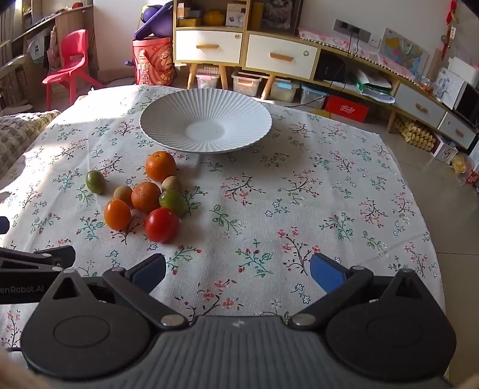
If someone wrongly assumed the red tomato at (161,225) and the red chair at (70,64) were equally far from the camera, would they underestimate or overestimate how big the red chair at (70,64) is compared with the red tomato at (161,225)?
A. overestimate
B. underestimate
B. underestimate

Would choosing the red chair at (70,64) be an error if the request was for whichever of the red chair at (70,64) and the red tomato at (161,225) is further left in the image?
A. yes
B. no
B. no

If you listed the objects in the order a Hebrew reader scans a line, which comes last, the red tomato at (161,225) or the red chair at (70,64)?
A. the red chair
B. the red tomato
A. the red chair

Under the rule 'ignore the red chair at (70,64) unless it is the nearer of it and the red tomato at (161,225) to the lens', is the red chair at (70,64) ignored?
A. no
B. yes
B. yes

